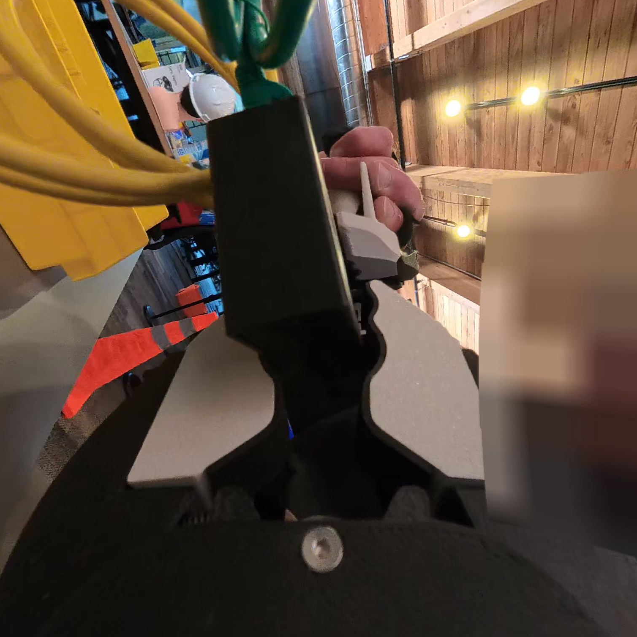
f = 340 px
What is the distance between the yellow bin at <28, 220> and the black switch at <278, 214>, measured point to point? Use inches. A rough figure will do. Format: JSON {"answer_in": 12}
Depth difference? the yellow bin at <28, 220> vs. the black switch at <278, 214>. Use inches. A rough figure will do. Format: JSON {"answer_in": 8}
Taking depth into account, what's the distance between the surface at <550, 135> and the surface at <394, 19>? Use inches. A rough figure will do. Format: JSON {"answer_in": 94}
